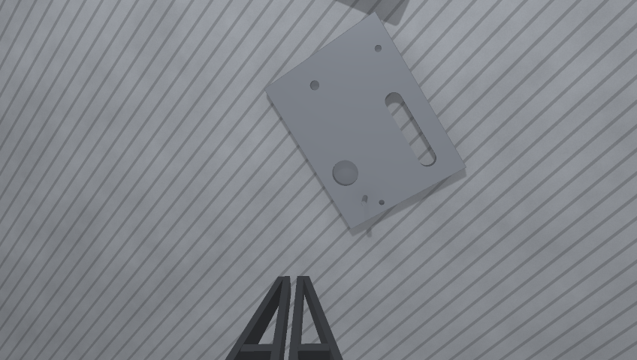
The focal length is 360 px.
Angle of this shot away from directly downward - 15°
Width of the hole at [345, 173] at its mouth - 2.3 centimetres
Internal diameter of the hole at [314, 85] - 0.8 centimetres
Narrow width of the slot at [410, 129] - 1.4 centimetres
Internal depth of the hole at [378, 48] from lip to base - 0.3 centimetres
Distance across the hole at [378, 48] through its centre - 0.6 centimetres
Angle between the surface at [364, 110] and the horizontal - 0°
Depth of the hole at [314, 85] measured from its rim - 0.5 centimetres
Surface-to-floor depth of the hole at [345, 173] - 0.7 centimetres
